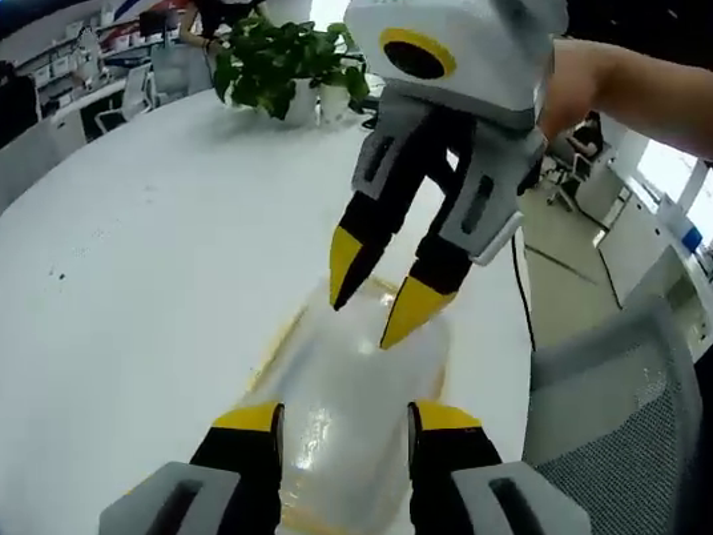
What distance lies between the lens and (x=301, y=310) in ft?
0.89

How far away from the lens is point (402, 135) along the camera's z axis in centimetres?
13.3

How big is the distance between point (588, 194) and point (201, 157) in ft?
11.91

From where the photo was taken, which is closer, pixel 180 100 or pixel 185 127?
pixel 185 127

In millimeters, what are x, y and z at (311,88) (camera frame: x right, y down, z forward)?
(-101, -404, 539)

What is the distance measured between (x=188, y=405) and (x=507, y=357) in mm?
320

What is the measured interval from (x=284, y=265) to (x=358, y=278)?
6.54 inches

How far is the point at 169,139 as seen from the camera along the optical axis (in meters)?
0.53

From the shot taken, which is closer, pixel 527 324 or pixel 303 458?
pixel 303 458

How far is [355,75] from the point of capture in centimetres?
52.3

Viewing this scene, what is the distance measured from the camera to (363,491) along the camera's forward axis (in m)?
0.17

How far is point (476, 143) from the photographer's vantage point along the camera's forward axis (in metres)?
0.11

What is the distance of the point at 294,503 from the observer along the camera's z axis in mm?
150

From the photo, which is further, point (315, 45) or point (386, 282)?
point (315, 45)

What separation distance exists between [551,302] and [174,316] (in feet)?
6.29

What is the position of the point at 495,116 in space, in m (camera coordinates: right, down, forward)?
(0.058, -0.063, 0.095)

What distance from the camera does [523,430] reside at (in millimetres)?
209

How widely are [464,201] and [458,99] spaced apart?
1.81 inches

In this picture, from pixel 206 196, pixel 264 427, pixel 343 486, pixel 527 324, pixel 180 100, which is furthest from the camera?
pixel 180 100

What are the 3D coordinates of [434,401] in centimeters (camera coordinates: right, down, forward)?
(7.0, 12.0, 22.7)

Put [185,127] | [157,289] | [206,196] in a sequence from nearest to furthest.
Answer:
[157,289], [206,196], [185,127]

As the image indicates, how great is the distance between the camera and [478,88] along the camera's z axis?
79 millimetres

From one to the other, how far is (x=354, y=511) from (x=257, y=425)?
14.9 centimetres
